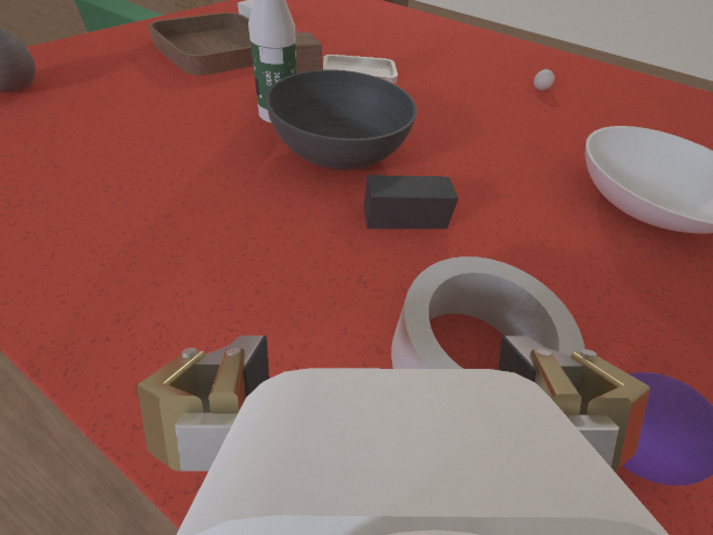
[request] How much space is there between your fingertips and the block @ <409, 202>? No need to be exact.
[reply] roughly 7 inches
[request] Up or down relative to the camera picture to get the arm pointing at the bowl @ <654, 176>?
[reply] Go up to aim at the bowl @ <654, 176>.
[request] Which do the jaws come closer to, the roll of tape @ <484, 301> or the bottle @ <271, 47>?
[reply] The roll of tape, it's closer.
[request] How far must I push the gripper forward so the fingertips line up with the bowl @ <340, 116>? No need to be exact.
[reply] Roughly 13 inches.
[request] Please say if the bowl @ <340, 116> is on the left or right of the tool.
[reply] Left, no doubt.
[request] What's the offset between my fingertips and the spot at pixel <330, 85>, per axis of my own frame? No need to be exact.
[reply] Move 2 inches left, 7 inches up and 13 inches forward.
